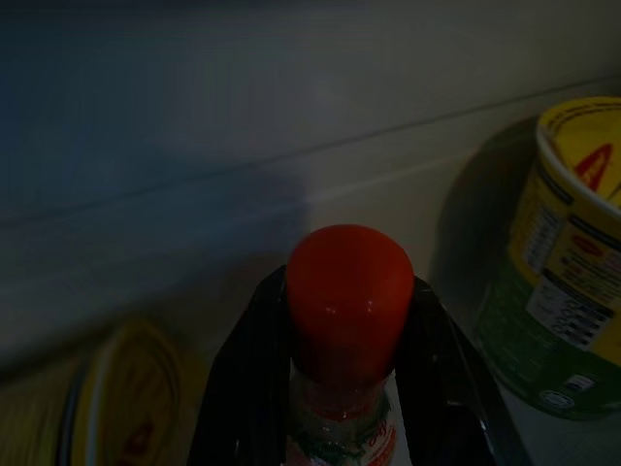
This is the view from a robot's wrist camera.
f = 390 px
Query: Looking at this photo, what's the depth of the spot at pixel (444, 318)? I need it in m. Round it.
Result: roughly 0.08 m
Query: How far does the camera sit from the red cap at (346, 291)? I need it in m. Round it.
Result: roughly 0.07 m
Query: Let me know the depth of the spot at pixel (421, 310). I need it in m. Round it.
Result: roughly 0.08 m
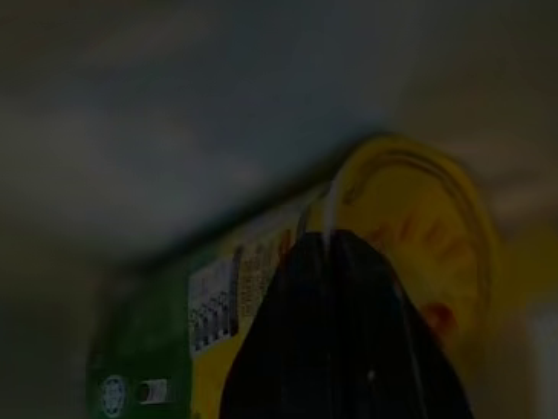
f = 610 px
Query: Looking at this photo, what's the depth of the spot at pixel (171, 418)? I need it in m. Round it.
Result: roughly 0.14 m
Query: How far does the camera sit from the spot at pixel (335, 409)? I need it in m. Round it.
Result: roughly 0.07 m
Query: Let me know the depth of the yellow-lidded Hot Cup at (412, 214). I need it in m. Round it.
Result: roughly 0.14 m
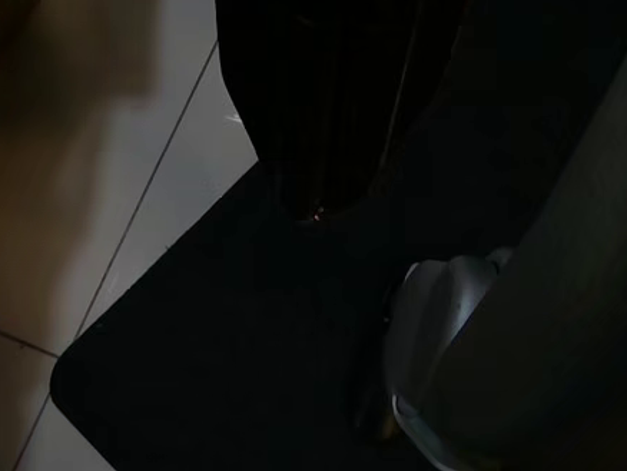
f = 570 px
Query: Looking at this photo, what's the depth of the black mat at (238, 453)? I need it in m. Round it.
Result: roughly 0.54 m
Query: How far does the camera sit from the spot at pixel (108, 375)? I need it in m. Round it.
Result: roughly 0.57 m
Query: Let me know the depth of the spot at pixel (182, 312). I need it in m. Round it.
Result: roughly 0.59 m
